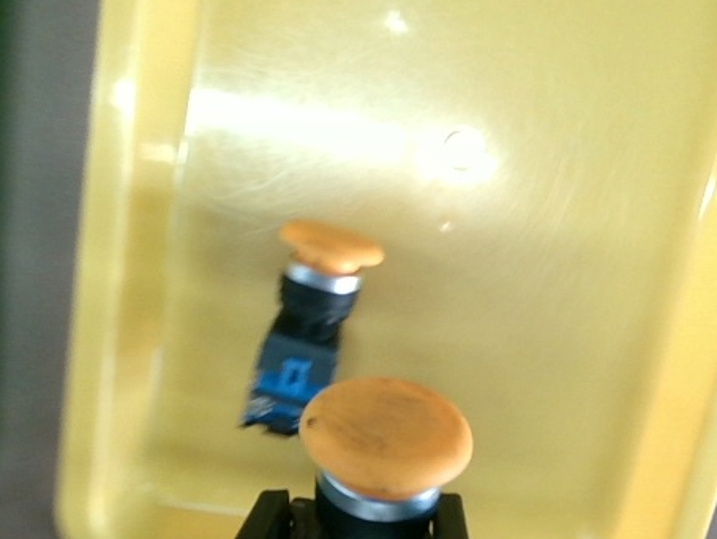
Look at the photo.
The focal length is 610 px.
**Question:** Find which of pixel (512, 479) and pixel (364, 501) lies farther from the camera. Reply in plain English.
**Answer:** I think pixel (512, 479).

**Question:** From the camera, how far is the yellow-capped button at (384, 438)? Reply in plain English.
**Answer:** 13.7cm from the camera.

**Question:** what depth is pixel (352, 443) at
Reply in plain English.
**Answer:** That's 13.5cm.

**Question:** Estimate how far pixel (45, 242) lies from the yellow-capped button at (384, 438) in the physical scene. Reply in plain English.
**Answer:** Around 18.0cm.

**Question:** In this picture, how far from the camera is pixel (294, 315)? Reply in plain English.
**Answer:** 22.7cm from the camera.

